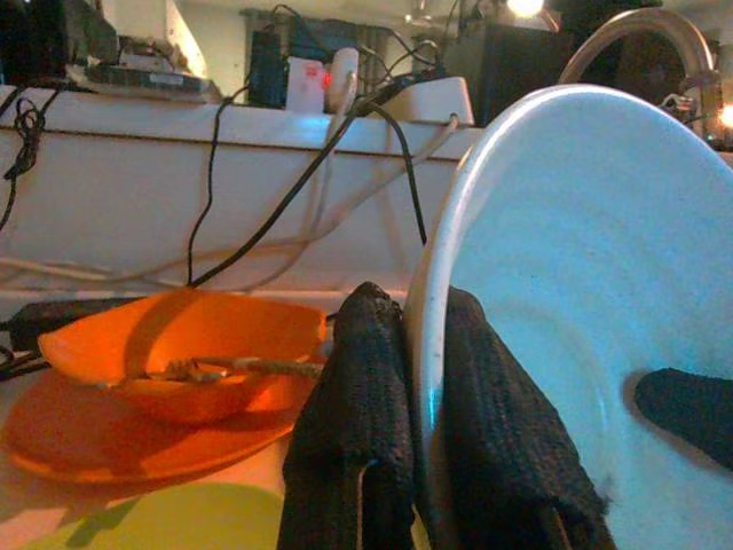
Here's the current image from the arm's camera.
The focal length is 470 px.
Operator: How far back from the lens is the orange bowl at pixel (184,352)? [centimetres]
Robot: ~40.5cm
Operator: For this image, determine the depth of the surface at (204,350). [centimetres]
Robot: ~41.2cm
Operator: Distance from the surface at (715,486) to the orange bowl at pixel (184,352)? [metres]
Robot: ~0.374m
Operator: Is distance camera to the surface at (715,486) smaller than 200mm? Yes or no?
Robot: yes
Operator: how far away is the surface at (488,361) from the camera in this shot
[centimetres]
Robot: ~6.6cm
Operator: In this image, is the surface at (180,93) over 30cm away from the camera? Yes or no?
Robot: yes
